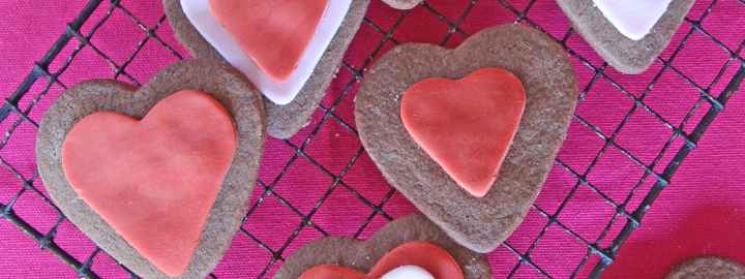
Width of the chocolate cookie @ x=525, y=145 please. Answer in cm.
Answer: It measures about 6.5 cm.
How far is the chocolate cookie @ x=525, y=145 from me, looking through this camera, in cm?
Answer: Looks like 33.4 cm.
